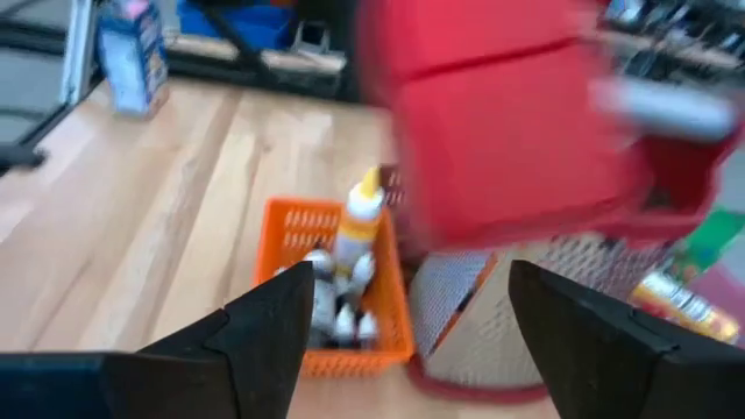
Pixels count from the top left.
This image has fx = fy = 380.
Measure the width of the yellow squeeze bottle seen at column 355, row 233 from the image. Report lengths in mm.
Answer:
31
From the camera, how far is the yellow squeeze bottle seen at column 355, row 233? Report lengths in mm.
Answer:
315
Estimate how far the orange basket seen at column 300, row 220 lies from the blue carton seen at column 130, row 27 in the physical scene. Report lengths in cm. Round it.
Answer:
29
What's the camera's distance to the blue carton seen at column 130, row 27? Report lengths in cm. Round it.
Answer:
40
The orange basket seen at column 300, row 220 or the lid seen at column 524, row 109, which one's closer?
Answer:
lid
